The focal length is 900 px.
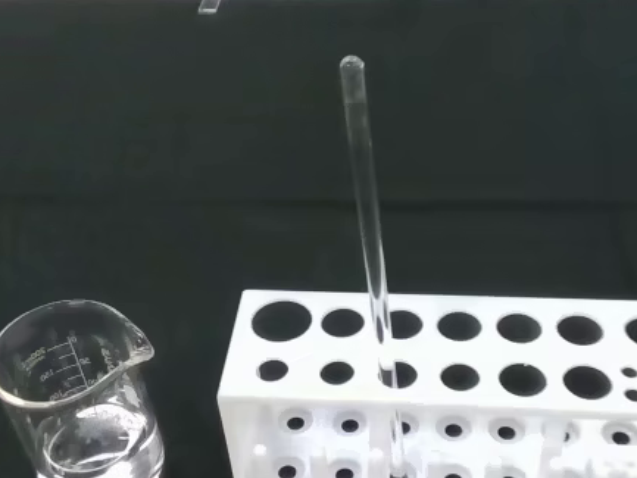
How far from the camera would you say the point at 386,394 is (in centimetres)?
40.4

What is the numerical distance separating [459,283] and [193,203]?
0.21 m

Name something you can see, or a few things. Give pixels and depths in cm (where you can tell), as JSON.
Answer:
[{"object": "little clear liquid", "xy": [87, 453]}, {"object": "rod", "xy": [365, 239], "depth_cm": 36.2}]

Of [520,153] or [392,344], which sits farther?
[520,153]

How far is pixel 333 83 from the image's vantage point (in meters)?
0.78

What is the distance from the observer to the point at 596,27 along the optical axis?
82.6cm

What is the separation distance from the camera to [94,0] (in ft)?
3.06

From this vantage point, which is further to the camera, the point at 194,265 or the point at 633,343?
the point at 194,265

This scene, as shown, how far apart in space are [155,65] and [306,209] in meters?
0.26

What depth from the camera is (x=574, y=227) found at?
617 millimetres

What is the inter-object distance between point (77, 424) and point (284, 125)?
0.37 meters

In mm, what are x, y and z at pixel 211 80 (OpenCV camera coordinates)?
(-94, -140, 798)

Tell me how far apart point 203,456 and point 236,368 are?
3.69 inches

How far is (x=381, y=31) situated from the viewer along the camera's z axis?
0.85 metres

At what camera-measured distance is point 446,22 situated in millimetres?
851

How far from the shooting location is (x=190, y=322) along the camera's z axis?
22.43 inches

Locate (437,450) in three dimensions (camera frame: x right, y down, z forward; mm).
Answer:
(64, 113, 475)

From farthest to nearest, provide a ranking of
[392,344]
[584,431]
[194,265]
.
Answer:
1. [194,265]
2. [584,431]
3. [392,344]
